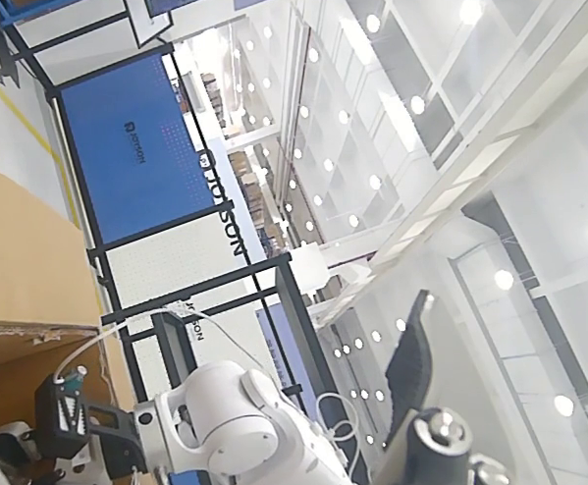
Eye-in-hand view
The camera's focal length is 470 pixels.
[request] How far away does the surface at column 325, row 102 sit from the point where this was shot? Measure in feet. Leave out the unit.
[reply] 17.7
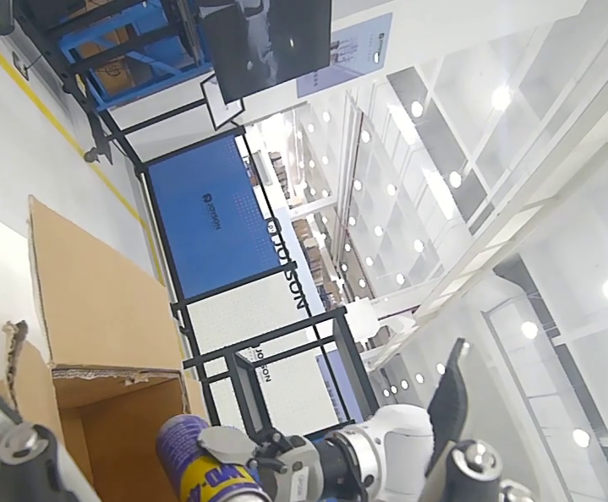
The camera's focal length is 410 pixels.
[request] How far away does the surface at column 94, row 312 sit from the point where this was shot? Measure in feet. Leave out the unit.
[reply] 1.0
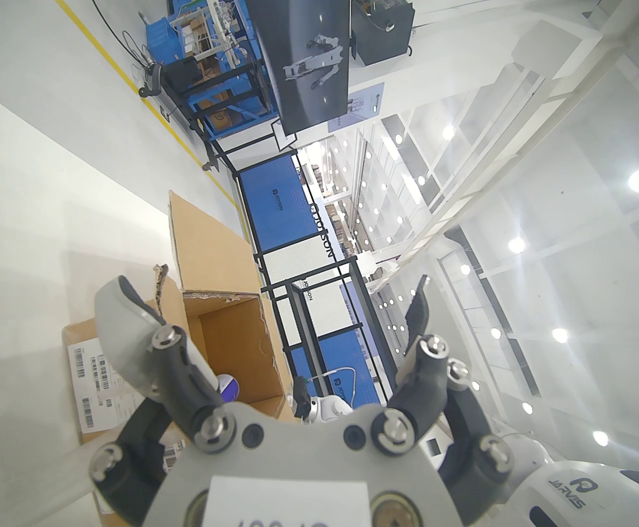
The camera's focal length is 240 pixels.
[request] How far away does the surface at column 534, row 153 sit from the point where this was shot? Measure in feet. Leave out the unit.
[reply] 13.8
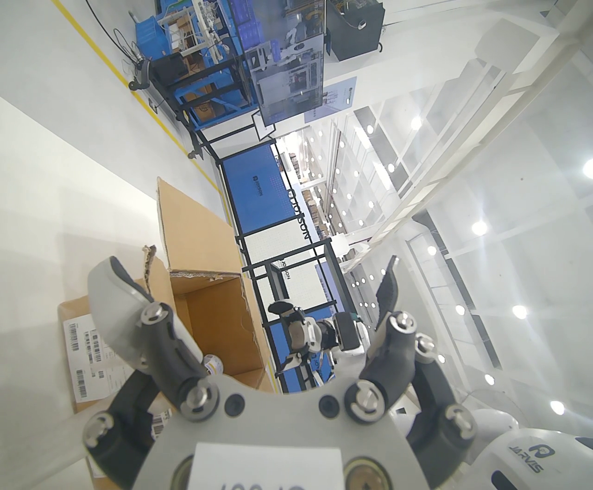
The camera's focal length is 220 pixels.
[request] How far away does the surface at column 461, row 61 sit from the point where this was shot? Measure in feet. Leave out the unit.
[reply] 11.3
